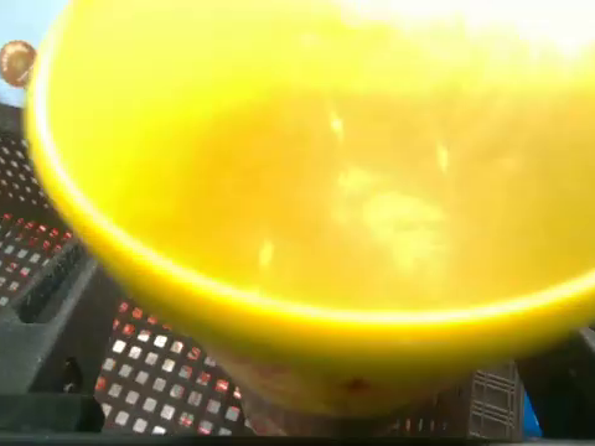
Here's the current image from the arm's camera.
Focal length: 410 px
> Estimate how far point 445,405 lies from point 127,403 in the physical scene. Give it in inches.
6.5
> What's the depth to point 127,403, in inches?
8.6
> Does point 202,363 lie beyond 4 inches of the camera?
Yes
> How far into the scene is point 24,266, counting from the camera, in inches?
10.3
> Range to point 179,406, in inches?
8.6
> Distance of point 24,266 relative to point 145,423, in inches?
5.4
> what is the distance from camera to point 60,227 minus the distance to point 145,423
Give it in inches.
2.4
